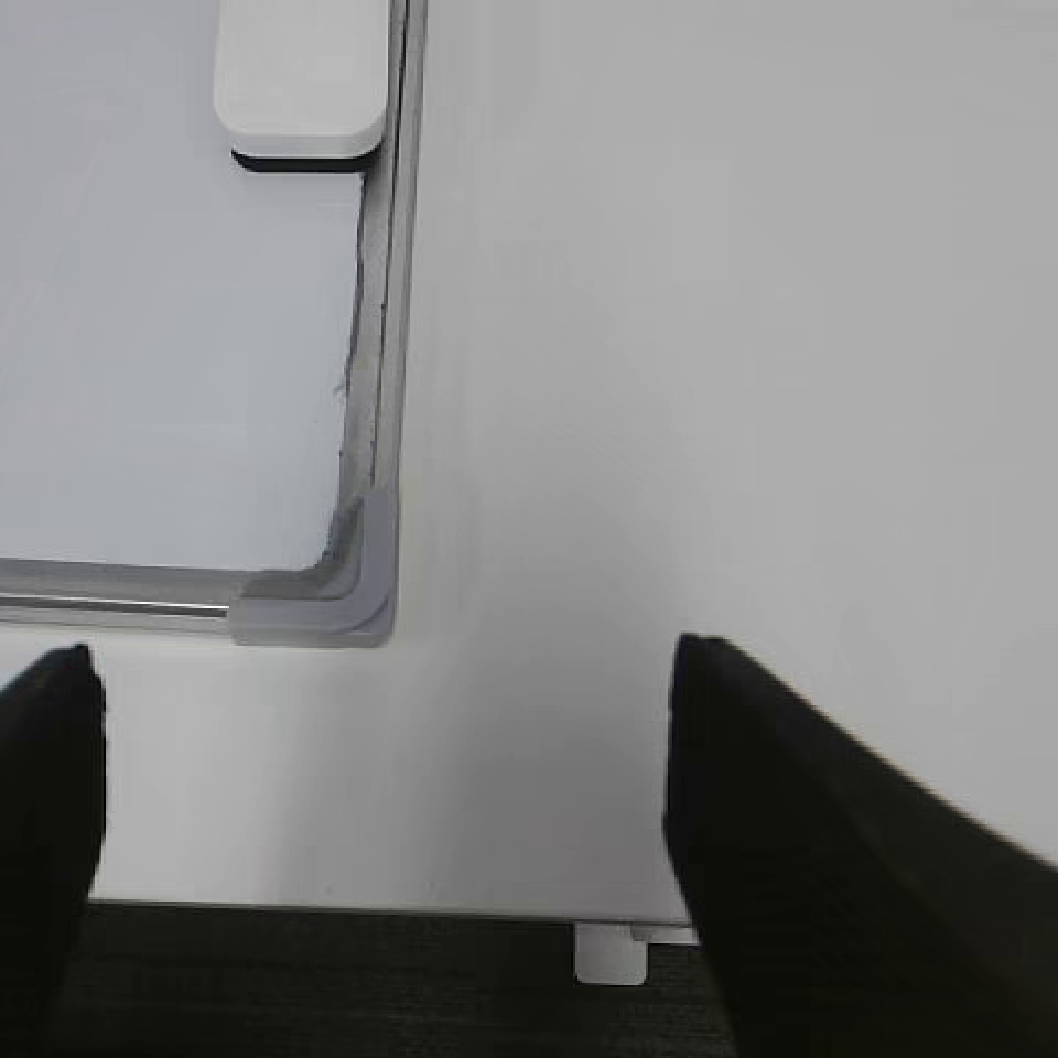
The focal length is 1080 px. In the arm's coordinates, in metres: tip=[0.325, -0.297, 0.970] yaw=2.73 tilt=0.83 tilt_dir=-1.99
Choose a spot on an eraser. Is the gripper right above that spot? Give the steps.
Eraser: pixel (307, 78)
Spot straight below the gripper: (367, 857)
Error right in the image ~ -0.018 m
Error up in the image ~ 0.256 m
Image right, in the arm's axes = (cos(yaw), sin(yaw)) = (cos(2.73), sin(2.73)) = (-0.916, 0.400)
Image up, in the arm's axes = (-sin(yaw), cos(yaw)) = (-0.400, -0.916)
Move = error right * image right + error up * image up = -0.018 * (-0.916, 0.400) + 0.256 * (-0.400, -0.916) = (-0.086, -0.242) m
New position = tip + move = (0.325, -0.297) + (-0.086, -0.242) = (0.239, -0.539) m
Distance to move = sqrt((-0.086)**2 + (-0.242)**2) = 0.257 m
Lined up (within 0.02 m)? 0.257 >= 0.02, so no
